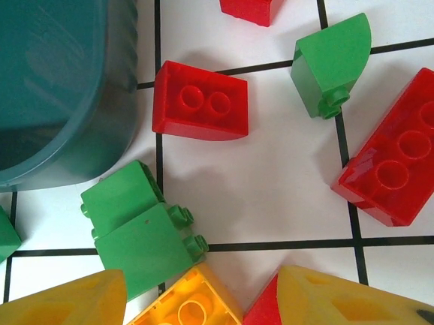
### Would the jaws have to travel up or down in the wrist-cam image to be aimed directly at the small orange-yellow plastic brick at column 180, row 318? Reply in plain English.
Direction: down.

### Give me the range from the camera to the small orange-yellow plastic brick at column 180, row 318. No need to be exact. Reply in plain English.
Its depth is about 12 centimetres.

